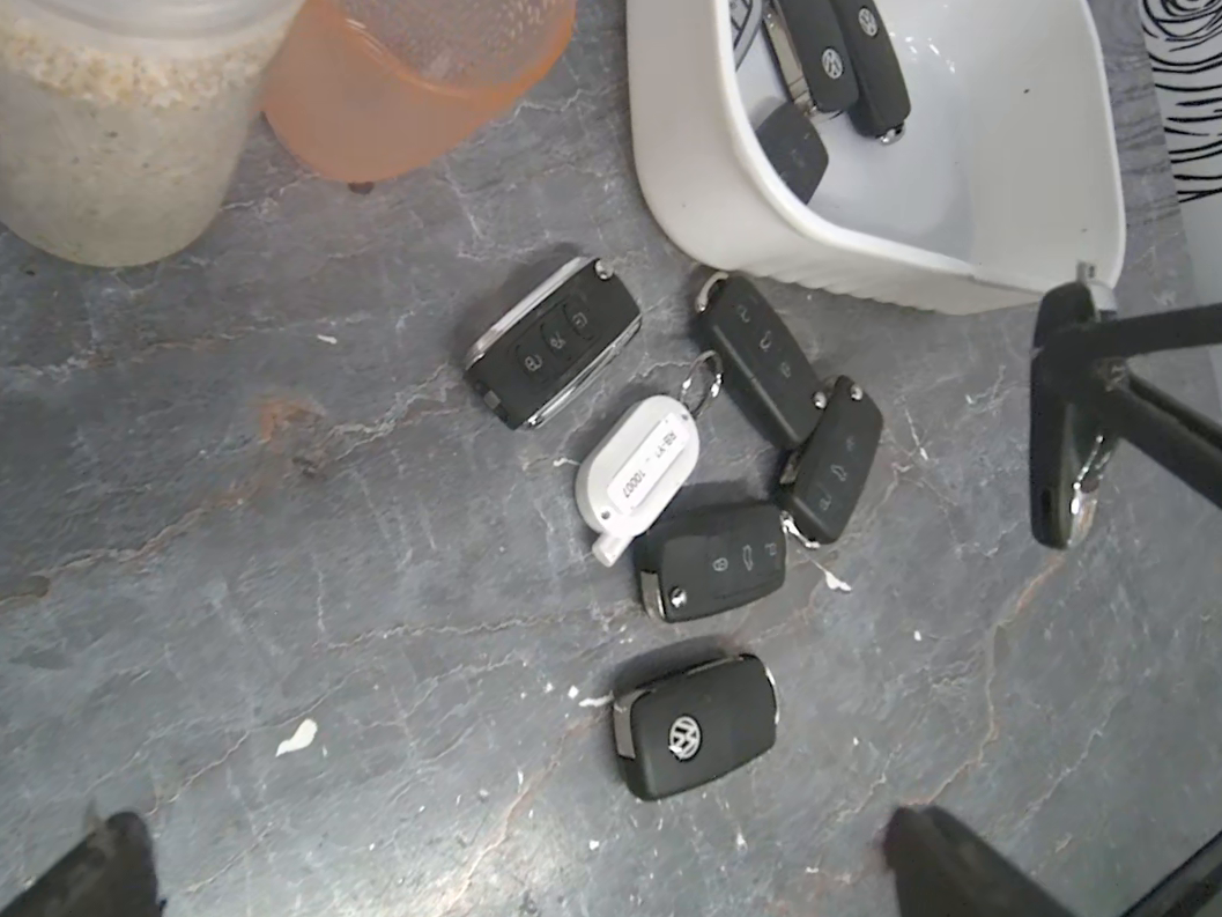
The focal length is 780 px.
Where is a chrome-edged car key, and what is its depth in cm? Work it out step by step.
Position in the image: (826, 472)
Edges: (795, 532), (869, 398)
Apparent size = sqrt((869 - 795)^2 + (532 - 398)^2) = 153 px
Physical size: about 6.4 cm
Distance = focal length * physical size / apparent size = 780 * 6.4 / 153 = 32.6 cm
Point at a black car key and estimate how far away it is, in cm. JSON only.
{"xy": [695, 723], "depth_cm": 25.6}
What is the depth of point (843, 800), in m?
0.307
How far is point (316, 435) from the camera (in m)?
0.225
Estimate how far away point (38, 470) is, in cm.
19.0
